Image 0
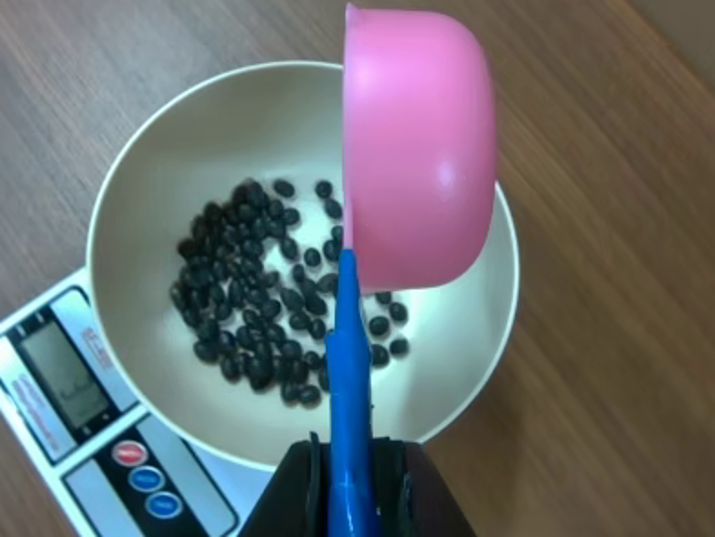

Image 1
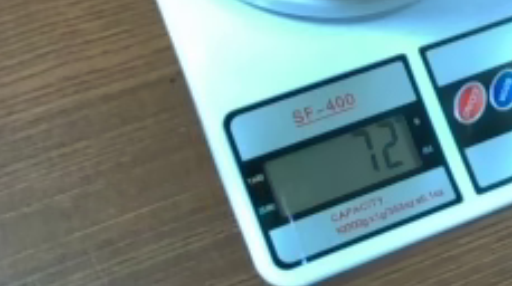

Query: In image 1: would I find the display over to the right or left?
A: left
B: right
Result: B: right
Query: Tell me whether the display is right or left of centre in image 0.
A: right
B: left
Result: B: left
